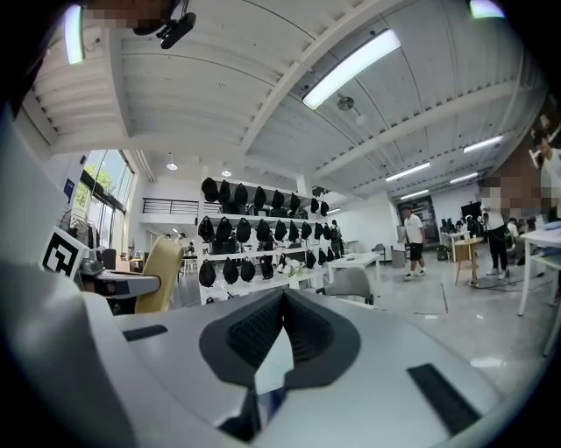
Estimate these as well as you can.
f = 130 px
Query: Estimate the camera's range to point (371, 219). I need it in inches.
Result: 178.7 in from the camera.
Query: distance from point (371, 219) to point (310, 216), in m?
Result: Close to 3.579 m.
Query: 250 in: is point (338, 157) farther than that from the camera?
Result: no
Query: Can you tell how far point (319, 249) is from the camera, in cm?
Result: Somewhere near 202.3 cm.
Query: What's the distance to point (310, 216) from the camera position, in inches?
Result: 94.7 in or so.
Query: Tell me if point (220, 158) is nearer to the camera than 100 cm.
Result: no
